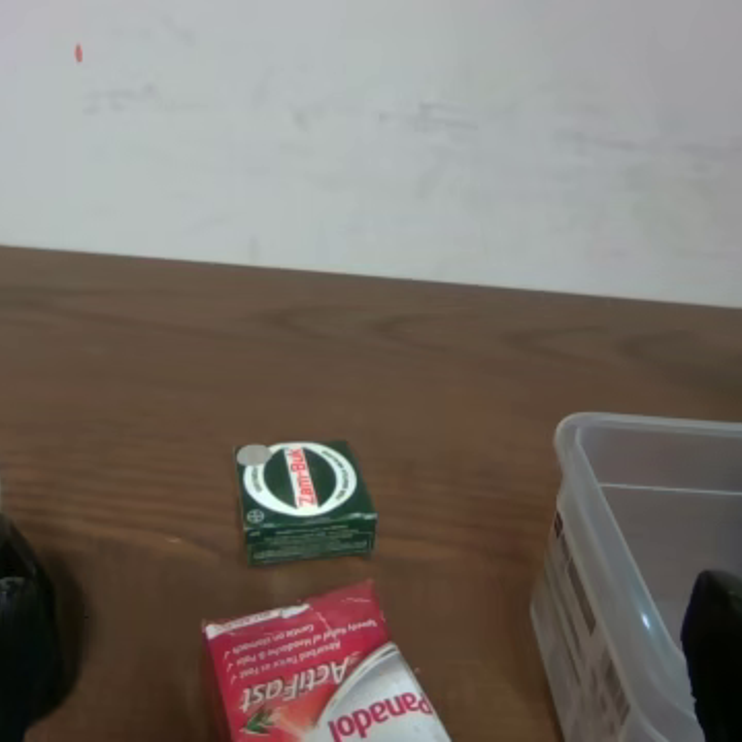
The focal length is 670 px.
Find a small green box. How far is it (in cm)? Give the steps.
Location: (308, 506)
Edge pixels: (241, 507), (368, 493)
Size in pixels = sqrt((368 - 241)^2 + (507 - 493)^2) = 128 px
Actual size ≈ 6.3 cm
Distance = focal length * actual size / size in pixels = 670 * 6.3 / 128 = 33.0 cm
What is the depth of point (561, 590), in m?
0.256
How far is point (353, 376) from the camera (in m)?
0.475
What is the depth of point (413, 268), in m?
0.616
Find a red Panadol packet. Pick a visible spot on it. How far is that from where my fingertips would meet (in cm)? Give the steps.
Where the fingertips would meet: pixel (344, 609), depth ≈ 9.5 cm
Red Panadol packet: pixel (316, 683), depth ≈ 23.3 cm
Forward = object depth - fingertip depth = 23.3 - 9.5 = 13.8 cm
Right of the fingertips ≈ -1.1 cm
Down from the fingertips ≈ 7.5 cm
Total distance = sqrt(forward^2 + right^2 + down^2) = sqrt(13.8^2 + (-1.1)^2 + 7.5^2) = 15.7 cm
